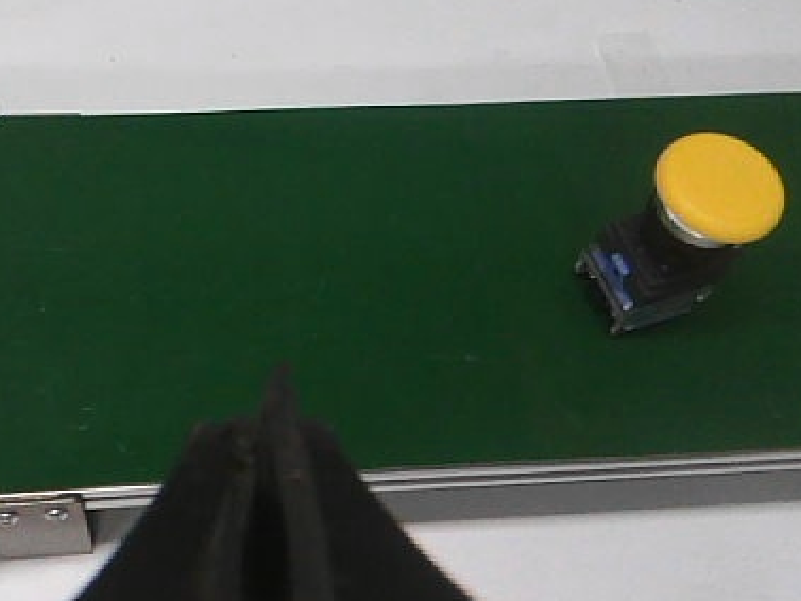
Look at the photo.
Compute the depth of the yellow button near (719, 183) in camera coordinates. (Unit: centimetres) 32.7 centimetres
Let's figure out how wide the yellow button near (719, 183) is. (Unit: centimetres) 3.8 centimetres
